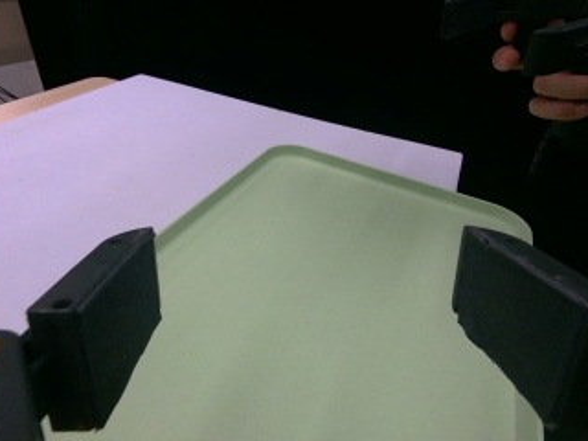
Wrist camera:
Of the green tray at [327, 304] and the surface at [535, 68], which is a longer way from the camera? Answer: green tray at [327, 304]
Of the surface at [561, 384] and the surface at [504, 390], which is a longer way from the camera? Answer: surface at [504, 390]
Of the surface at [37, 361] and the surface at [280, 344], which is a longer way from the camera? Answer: surface at [280, 344]
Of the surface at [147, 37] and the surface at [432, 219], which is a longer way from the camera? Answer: surface at [147, 37]
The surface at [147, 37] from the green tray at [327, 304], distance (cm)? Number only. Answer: 103.1
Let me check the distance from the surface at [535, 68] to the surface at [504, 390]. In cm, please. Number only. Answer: 18.9
